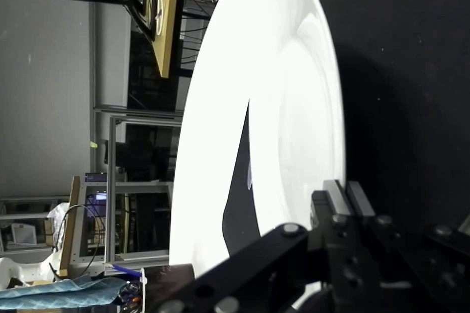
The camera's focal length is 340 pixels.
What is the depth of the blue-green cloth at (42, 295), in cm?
138.8
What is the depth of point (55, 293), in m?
1.43
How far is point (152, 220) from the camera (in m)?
2.65
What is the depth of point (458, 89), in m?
0.17
